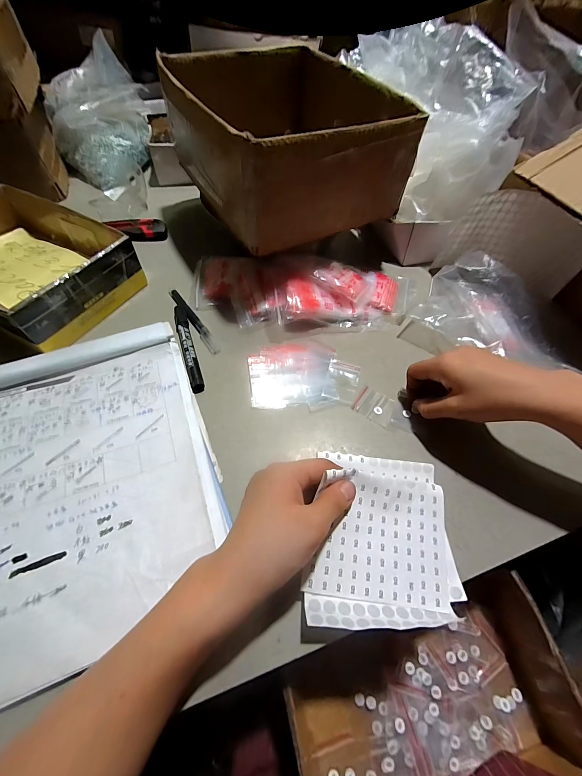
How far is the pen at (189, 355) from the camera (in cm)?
39.7
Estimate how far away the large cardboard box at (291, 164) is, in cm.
44.3
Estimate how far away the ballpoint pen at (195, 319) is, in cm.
42.9
